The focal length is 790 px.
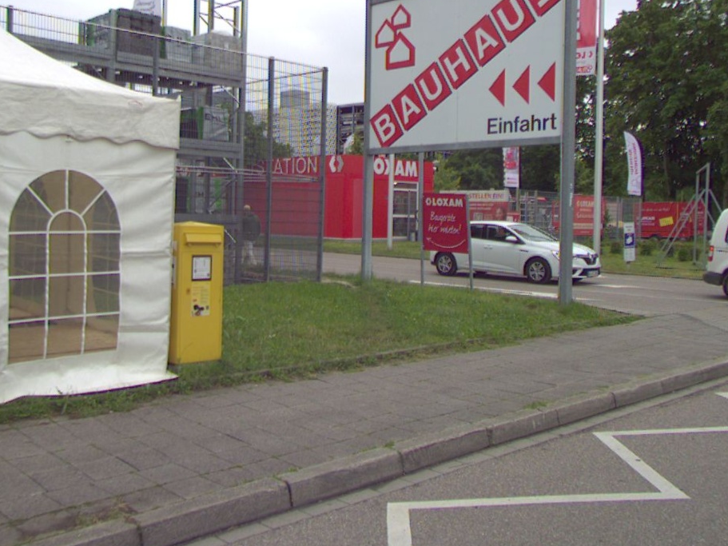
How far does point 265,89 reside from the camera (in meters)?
14.0

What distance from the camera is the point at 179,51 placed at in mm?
12897

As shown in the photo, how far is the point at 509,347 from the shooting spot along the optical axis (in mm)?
9754

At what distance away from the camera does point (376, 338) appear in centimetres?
933

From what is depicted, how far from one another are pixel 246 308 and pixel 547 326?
3.99 m

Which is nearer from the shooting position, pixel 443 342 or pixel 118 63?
pixel 443 342

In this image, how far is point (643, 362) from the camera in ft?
30.0

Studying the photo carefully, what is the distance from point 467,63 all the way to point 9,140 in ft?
32.6

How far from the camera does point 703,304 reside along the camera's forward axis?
50.5 feet

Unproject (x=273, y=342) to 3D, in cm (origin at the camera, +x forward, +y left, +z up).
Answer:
(788, 90, -66)

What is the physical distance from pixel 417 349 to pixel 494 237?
12134mm

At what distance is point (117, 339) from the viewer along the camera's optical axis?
21.1 feet

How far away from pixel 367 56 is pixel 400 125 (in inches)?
61.1

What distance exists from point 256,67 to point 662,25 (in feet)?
221

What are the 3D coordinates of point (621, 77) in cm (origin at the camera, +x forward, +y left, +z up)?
(7403, -2253, 1678)

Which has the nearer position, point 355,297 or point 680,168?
point 355,297

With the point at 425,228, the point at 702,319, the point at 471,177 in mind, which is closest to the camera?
the point at 702,319

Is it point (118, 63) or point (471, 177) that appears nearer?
point (118, 63)

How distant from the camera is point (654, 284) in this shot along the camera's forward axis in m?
19.8

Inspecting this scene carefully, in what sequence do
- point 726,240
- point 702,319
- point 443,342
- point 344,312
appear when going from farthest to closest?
point 726,240, point 702,319, point 344,312, point 443,342

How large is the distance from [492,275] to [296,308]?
11090 mm

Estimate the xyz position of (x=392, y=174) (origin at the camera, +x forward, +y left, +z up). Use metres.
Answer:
(35.65, -1.20, 4.21)

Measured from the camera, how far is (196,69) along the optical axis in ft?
43.6
